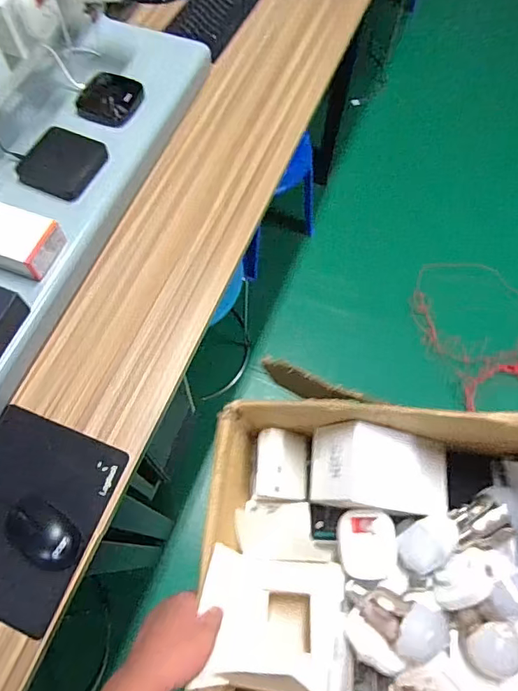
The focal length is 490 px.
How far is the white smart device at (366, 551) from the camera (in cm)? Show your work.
Opposite edges: (367, 510), (367, 583)
Actual size ≈ 8.9 cm
Size in pixels = 583 - 510 = 73 px
Distance = focal length * actual size / size in pixels = 490 * 8.9 / 73 = 59.7 cm
